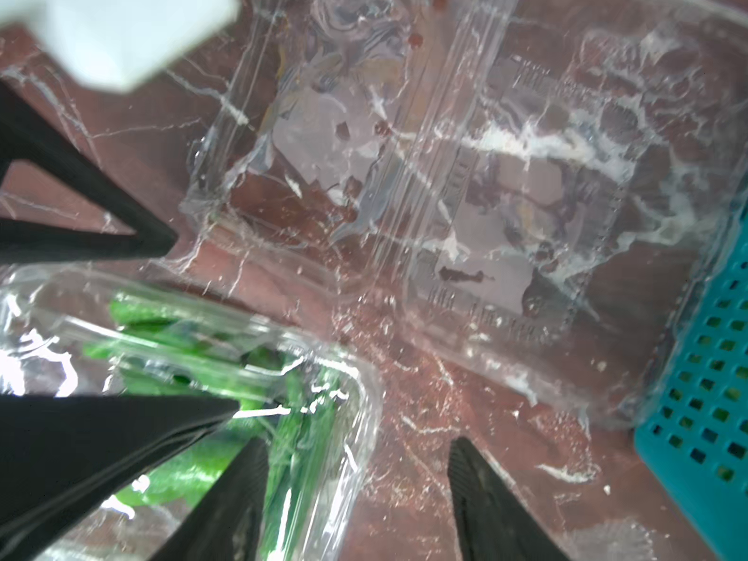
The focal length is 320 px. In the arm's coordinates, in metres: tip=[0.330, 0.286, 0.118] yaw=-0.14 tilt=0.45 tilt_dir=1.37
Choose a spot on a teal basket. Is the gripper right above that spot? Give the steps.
Teal basket: pixel (730, 435)
Where the gripper would land: (353, 355)
Gap right in the image ≈ 0.175 m
Gap up in the image ≈ -0.021 m
Image right, in the arm's axes = (cos(yaw), sin(yaw)) = (cos(-0.14), sin(-0.14)) = (0.990, -0.140)
Image up, in the arm's axes = (-sin(yaw), cos(yaw)) = (0.140, 0.990)
Move = gap right * image right + gap up * image up = 0.175 * (0.990, -0.140) + (-0.021) * (0.140, 0.990) = (0.170, -0.045) m
Target = tip + move = (0.330, 0.286) + (0.170, -0.045) = (0.500, 0.241) m
Length of the move = sqrt(0.170^2 + (-0.045)^2) = 0.176 m
Lined up (within 0.02 m)? 0.176 >= 0.02, so no
